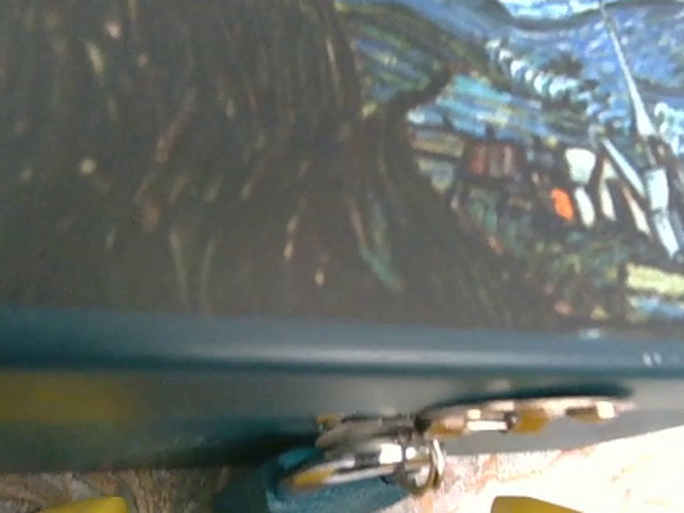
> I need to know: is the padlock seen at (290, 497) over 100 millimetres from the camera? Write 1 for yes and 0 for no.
0
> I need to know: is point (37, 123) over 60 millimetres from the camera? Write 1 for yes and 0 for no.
0
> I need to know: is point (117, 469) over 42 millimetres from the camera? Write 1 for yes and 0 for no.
1
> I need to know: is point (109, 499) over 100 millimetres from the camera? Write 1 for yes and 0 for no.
0
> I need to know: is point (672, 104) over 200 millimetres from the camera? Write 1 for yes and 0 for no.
0
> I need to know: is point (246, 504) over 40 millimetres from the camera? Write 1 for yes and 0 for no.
1
